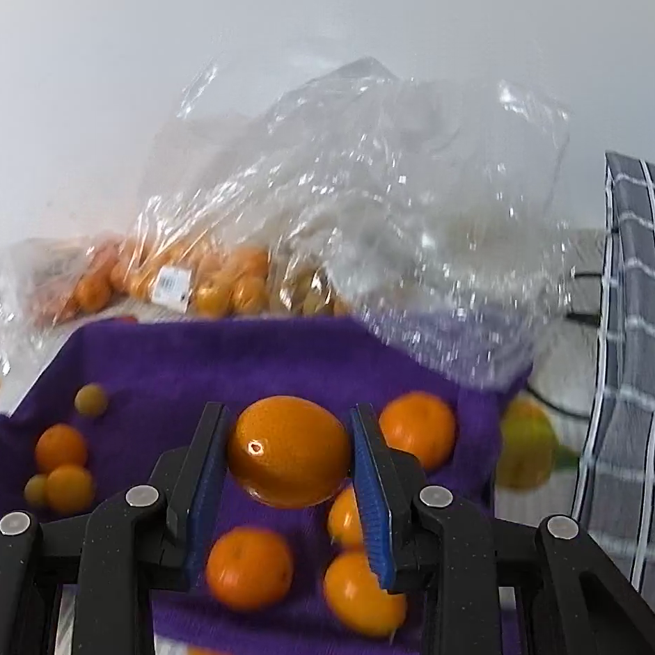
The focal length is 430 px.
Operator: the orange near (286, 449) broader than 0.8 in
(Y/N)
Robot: Y
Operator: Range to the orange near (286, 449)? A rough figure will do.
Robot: About 10 cm
